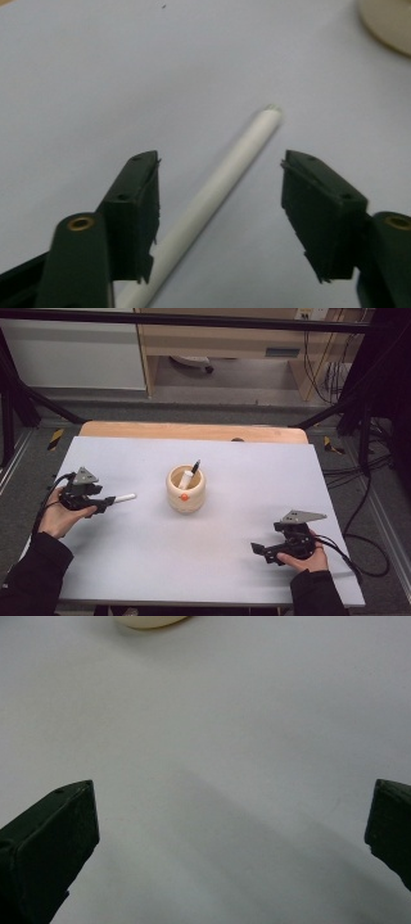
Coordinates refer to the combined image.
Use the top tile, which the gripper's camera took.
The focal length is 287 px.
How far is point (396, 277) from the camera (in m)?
0.053
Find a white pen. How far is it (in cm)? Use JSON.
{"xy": [223, 179], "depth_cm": 14.9}
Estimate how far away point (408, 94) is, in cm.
17.6
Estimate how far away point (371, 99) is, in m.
0.176
